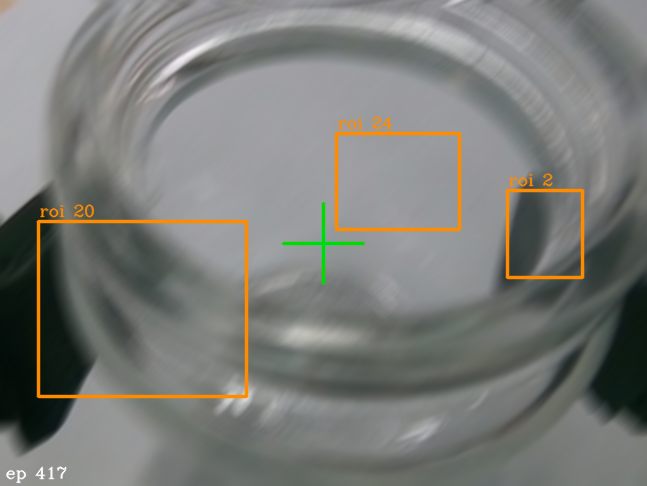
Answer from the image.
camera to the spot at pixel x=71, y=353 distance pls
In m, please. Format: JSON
{"result_m": 0.082}
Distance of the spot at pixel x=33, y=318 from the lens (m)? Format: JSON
{"result_m": 0.072}
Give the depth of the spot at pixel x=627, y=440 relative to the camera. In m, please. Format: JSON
{"result_m": 0.143}
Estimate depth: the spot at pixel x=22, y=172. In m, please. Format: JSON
{"result_m": 0.178}
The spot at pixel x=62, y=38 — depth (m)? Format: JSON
{"result_m": 0.216}
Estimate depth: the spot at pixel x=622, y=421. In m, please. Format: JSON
{"result_m": 0.145}
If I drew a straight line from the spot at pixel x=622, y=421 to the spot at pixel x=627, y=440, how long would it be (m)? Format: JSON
{"result_m": 0.005}
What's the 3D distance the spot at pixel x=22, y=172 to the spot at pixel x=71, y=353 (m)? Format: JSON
{"result_m": 0.126}
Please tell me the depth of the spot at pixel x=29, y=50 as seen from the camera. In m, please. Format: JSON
{"result_m": 0.211}
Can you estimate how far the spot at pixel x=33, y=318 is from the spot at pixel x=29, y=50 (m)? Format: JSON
{"result_m": 0.188}
